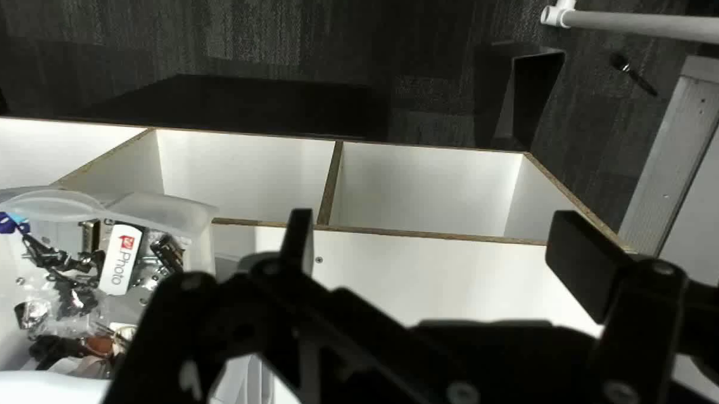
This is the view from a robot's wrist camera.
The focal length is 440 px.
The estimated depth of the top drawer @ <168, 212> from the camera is 10 in.
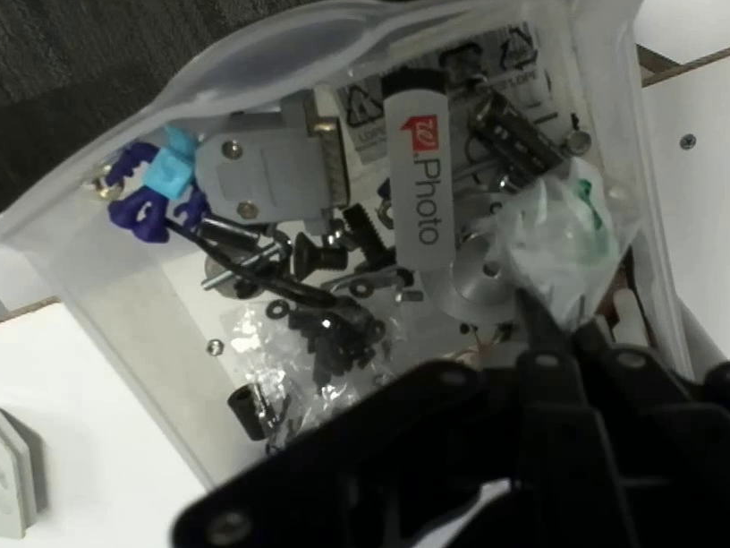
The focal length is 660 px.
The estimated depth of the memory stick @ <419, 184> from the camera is 7 in.
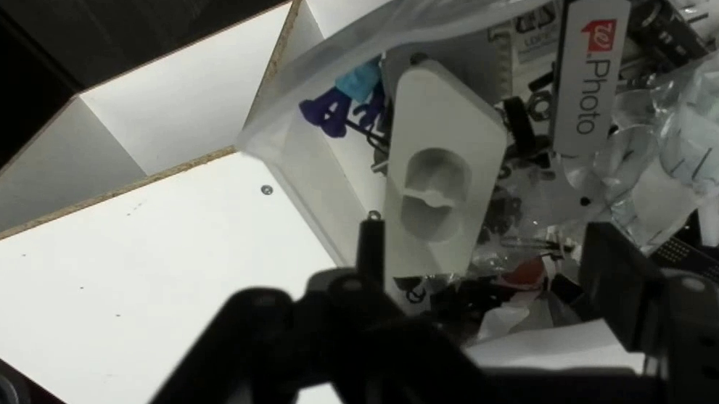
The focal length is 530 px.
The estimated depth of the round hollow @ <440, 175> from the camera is 7 in.
